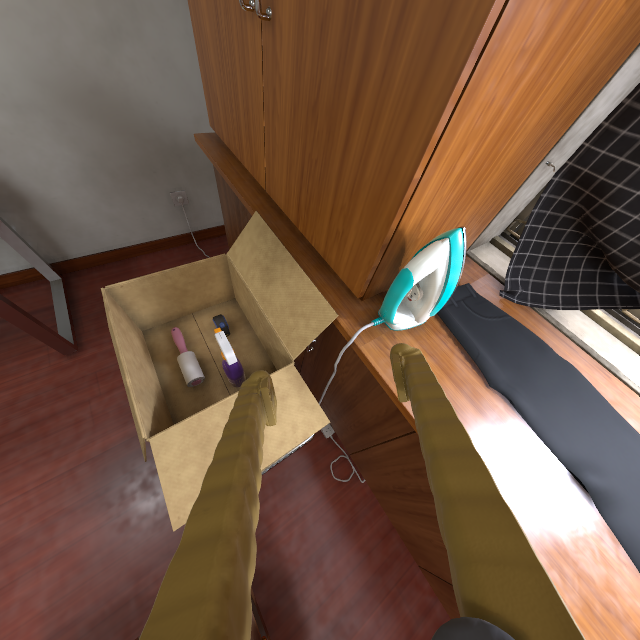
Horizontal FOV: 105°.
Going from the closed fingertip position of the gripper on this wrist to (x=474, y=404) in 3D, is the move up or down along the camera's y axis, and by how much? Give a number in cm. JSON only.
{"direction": "down", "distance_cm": 12.2}

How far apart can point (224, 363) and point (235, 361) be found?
3.13 inches

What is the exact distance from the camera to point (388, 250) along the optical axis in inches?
19.01

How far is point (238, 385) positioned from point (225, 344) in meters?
0.205

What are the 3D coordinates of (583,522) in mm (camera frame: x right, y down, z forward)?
(454, 349, 417)

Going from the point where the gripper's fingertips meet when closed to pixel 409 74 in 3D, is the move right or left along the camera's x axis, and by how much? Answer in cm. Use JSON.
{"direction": "right", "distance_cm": 10.2}

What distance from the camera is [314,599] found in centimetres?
85.2

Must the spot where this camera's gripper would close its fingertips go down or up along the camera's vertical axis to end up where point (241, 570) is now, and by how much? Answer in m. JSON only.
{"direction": "down", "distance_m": 0.019}

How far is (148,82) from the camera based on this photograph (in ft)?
3.417

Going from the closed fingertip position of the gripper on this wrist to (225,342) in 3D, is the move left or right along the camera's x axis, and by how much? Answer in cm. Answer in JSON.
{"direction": "left", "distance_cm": 25.5}

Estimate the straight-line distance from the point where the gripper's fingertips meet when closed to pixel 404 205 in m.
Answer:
0.321

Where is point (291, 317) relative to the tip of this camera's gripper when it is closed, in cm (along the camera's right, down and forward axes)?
(-8.6, -6.1, 40.2)

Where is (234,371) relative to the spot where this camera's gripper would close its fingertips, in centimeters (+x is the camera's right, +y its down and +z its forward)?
(-26.0, 9.5, 47.6)

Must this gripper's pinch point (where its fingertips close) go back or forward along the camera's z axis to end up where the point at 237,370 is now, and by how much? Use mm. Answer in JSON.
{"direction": "forward", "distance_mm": 481}

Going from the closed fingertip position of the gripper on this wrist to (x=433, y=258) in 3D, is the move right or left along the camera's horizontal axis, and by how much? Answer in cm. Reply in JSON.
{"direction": "right", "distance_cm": 17.8}

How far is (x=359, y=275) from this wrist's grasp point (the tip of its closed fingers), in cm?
36.4

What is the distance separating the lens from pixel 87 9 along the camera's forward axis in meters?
0.840

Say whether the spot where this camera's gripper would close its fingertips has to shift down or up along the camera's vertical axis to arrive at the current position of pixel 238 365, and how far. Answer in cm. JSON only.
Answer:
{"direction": "down", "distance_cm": 7.8}

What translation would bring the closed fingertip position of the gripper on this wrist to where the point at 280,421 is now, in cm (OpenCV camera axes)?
(-9.8, 16.8, 30.4)
